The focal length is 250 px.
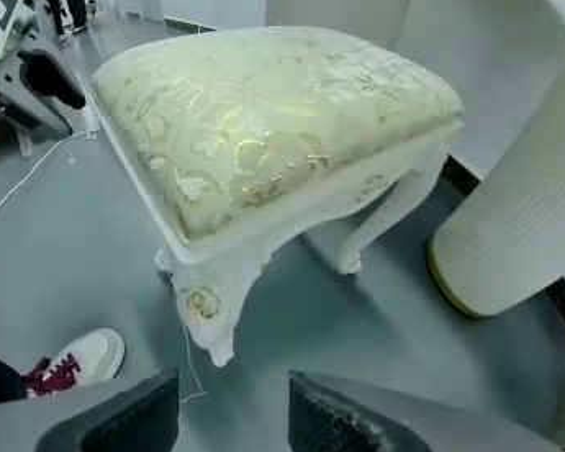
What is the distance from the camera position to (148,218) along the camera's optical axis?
21.79 inches

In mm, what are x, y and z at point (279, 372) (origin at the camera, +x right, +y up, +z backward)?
(0, -262, -403)

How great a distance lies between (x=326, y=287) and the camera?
52.8cm

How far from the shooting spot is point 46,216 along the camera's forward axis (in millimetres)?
488

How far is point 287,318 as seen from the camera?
46.8cm

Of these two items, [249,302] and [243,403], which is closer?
[243,403]

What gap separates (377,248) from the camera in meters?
0.620

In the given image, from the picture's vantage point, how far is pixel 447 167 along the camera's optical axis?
0.865 metres

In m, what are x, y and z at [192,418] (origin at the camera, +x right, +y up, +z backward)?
(-0.141, -0.322, -0.325)

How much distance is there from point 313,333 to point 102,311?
0.426 metres

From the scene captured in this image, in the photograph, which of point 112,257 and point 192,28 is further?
point 192,28

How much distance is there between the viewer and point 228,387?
1.214 ft

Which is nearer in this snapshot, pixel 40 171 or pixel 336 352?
pixel 336 352

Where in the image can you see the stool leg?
(205, 308)

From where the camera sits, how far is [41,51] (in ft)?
0.534

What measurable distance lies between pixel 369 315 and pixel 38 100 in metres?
0.633

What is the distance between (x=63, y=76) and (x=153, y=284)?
39.9 centimetres

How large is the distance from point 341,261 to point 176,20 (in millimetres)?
2419
